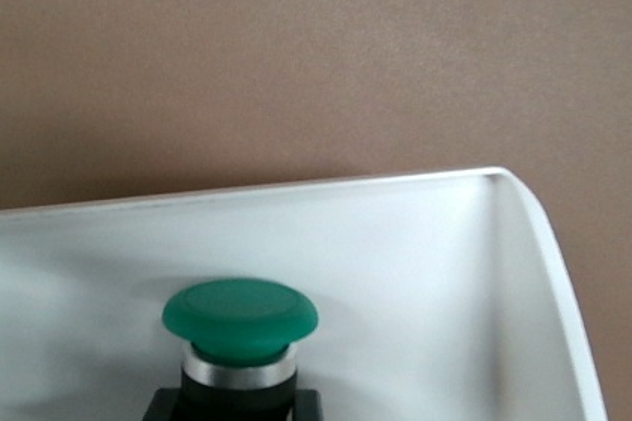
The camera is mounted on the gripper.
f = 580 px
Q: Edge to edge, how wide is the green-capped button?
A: 3.9 centimeters
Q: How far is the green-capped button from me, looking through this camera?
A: 14.5 centimeters
